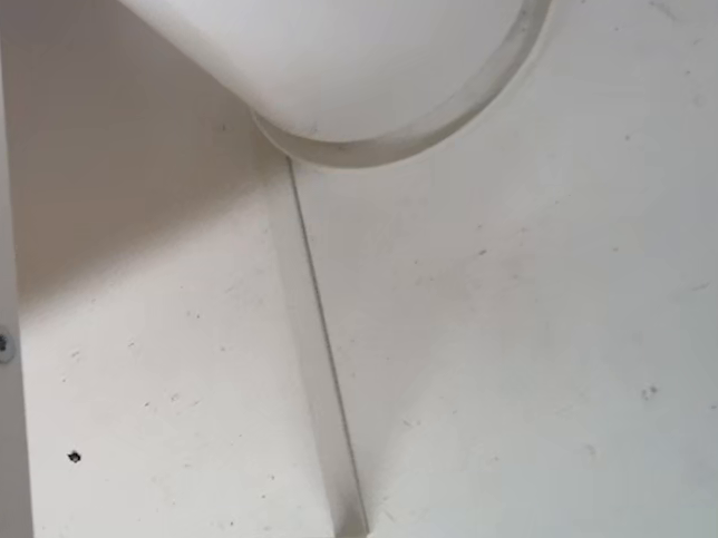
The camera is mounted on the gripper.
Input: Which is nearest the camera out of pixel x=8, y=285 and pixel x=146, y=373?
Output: pixel x=8, y=285
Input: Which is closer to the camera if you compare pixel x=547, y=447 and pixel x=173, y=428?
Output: pixel x=547, y=447
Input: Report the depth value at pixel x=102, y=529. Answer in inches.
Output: about 11.9 in
